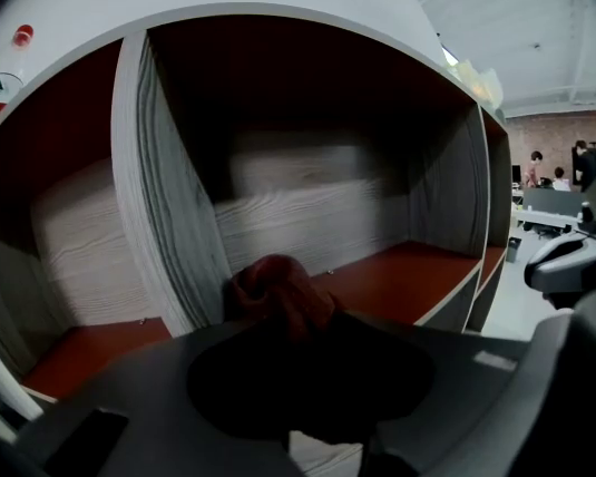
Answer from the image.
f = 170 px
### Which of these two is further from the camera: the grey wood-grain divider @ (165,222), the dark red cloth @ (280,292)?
dark red cloth

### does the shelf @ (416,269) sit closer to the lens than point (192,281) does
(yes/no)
No.

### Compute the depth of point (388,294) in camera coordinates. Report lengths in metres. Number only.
0.159

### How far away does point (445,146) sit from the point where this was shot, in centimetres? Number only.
16.5

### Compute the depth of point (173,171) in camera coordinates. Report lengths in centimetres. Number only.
7.5

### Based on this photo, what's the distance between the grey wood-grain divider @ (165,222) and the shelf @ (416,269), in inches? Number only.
9.7

